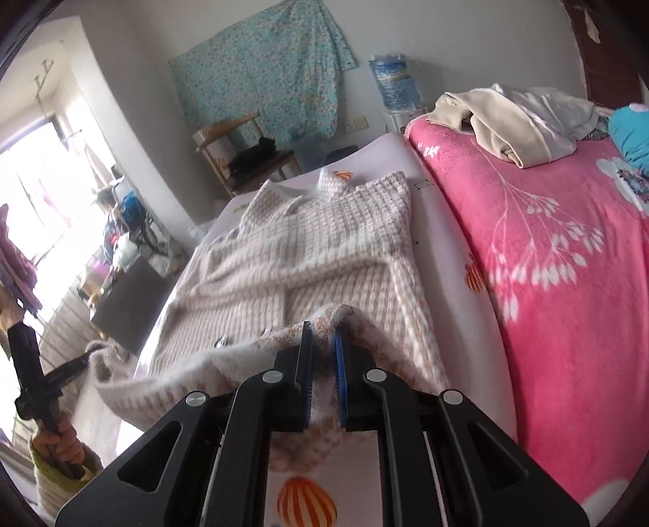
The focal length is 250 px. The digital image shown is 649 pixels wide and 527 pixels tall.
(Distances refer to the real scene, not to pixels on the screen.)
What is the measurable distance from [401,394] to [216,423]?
6.0cm

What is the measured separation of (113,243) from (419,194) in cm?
216.7

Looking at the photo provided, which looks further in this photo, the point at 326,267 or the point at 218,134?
the point at 218,134

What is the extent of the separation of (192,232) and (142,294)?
534 millimetres

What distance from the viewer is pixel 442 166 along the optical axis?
0.381 m

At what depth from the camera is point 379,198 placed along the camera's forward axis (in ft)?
1.184

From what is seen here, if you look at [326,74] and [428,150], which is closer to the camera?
[428,150]

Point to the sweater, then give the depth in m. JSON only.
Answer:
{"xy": [316, 243], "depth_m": 0.348}

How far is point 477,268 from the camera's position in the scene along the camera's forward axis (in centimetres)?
24.8

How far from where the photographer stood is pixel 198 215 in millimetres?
1607

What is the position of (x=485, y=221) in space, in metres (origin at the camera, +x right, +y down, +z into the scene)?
(0.203, -0.058, 0.260)

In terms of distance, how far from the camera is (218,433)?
0.205 ft

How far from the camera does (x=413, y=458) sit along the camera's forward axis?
4.5 cm

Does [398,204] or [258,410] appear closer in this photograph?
[258,410]

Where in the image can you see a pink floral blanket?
[548,251]

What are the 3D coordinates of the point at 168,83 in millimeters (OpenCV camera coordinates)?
(-1229, -1482, 1298)

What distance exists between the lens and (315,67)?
1295 millimetres

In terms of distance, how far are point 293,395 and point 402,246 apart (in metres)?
0.238

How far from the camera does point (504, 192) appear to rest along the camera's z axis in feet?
0.859
